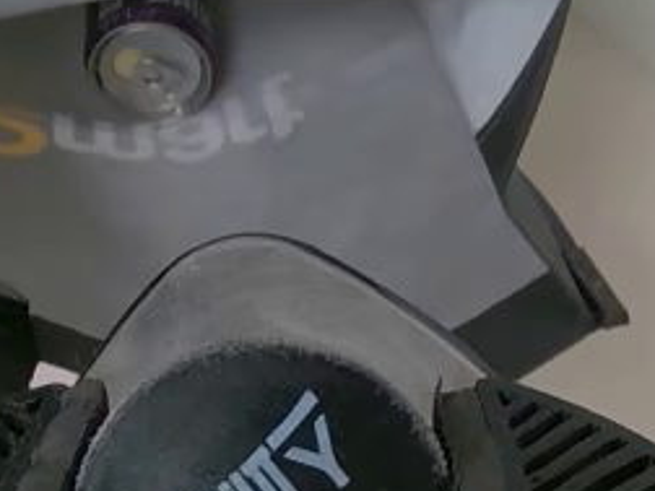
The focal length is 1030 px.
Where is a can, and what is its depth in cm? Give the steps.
Pixel: (146, 40)
Edge pixels: (89, 53), (211, 53)
Size in pixels = 211 − 89 = 122 px
True size ≈ 5.3 cm
Distance = focal length × true size ÷ size in pixels = 1030 × 5.3 ÷ 122 = 44.7 cm
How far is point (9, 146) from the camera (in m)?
0.436
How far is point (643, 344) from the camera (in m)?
0.471
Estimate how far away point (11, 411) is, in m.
0.109
